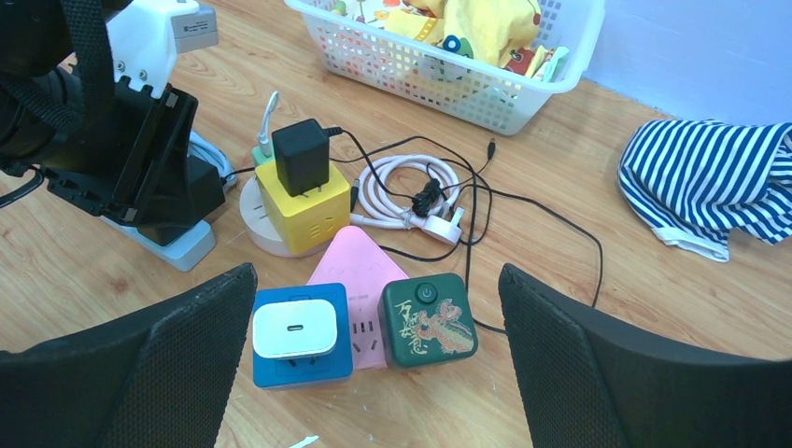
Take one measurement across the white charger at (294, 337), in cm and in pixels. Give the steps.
Real size ≈ 2.9 cm
Opposite edges: (291, 301), (297, 358)
Apparent size = √((297 - 291)² + (358 - 301)²) = 57 px
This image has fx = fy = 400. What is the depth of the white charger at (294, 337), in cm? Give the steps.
Distance = focal length × real size / apparent size = 400 × 2.9 / 57 = 20.4 cm
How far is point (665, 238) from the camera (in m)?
0.414
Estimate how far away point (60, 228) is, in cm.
38.0
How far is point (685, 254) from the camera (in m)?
0.417
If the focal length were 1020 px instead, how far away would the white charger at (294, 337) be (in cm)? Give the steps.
Distance = focal length × real size / apparent size = 1020 × 2.9 / 57 = 51.9 cm
